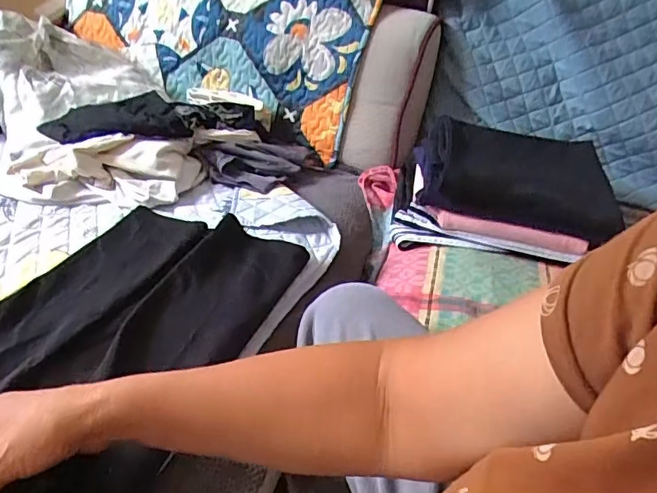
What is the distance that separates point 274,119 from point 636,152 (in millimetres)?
670

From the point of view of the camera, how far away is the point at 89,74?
102.8 cm

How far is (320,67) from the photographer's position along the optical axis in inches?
40.51

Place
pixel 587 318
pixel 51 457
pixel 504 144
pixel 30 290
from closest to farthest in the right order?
pixel 587 318, pixel 51 457, pixel 30 290, pixel 504 144

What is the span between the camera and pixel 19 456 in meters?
0.348

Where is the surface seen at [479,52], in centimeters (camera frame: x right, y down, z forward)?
(28.1, -36.4, 101.3)

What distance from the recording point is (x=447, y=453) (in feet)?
1.094

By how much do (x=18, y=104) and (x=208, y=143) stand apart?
36.2 cm

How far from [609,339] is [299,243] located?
571 mm

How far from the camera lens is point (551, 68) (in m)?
0.995

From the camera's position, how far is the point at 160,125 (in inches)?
35.31

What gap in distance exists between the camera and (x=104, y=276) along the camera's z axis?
2.118ft

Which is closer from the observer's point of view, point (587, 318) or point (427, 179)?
point (587, 318)

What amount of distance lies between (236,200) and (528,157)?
18.46 inches

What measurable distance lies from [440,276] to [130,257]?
433 millimetres

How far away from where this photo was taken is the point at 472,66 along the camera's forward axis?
3.333ft

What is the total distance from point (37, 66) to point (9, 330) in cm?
66.2

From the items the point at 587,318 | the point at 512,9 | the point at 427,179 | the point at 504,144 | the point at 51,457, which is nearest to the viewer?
the point at 587,318

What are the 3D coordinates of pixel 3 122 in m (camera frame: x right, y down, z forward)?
(-0.617, -0.235, 0.971)

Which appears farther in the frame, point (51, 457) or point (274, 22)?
point (274, 22)

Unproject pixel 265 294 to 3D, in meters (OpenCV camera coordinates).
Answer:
(-0.080, 0.061, 0.661)

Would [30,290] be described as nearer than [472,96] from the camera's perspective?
Yes

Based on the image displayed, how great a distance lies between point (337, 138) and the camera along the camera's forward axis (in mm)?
1028
